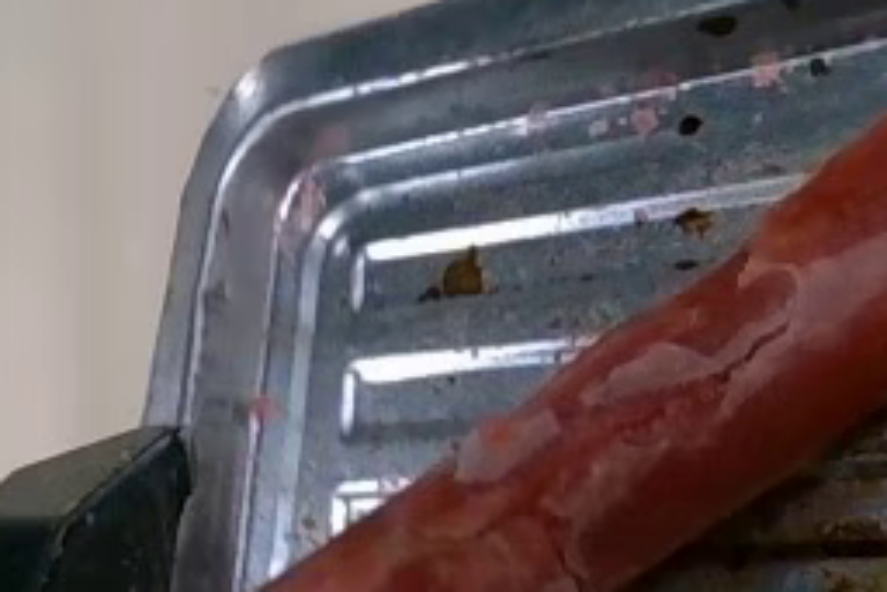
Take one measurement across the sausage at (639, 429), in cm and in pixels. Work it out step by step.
Physical span ≈ 1.6 cm
Edges: (583, 354), (709, 523)
Span in pixels = √((709 - 583)² + (523 - 354)²) = 211 px
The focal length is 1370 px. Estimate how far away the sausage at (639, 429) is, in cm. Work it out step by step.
Depth = focal length × physical span / span in pixels = 1370 × 1.6 / 211 = 10.4 cm
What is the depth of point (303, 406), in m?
0.14
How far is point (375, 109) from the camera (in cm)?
13.8
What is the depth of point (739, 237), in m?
0.12
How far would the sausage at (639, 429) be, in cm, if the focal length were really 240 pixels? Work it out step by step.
Depth = focal length × physical span / span in pixels = 240 × 1.6 / 211 = 1.8 cm
